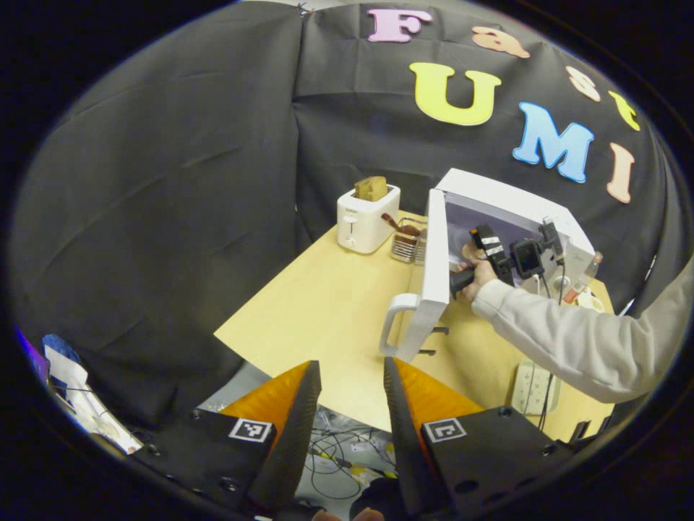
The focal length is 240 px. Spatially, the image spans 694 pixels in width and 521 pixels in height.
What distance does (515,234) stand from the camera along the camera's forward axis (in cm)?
45.6

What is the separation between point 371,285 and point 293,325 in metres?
0.239

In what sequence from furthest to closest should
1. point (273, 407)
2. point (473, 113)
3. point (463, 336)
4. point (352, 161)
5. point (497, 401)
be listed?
1. point (352, 161)
2. point (473, 113)
3. point (463, 336)
4. point (497, 401)
5. point (273, 407)

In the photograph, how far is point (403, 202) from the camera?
97.6cm

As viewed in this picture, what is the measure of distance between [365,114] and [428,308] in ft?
2.890

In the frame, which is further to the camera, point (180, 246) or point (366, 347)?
point (180, 246)

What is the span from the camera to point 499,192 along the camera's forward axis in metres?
0.530

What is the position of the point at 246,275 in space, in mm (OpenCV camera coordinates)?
(-444, 72, 947)

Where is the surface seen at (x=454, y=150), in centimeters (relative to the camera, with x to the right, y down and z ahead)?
(42.4, -50.4, 75.4)

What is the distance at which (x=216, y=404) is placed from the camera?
877 millimetres

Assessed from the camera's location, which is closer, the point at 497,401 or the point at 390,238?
the point at 497,401

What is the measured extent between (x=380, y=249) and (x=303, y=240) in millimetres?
624

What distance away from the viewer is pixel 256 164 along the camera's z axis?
765 mm

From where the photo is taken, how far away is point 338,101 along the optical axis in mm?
729

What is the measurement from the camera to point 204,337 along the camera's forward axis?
81.8cm

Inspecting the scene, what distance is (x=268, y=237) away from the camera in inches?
39.00

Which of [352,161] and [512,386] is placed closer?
[512,386]

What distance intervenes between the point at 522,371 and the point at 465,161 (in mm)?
858

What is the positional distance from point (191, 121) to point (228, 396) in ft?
4.635

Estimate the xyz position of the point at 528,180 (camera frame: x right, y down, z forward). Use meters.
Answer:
(0.769, -0.393, 0.698)

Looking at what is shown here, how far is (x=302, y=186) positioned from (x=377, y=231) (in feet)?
1.911

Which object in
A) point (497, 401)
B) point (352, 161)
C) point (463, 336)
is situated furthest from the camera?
point (352, 161)

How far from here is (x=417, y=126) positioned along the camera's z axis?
2.410 feet
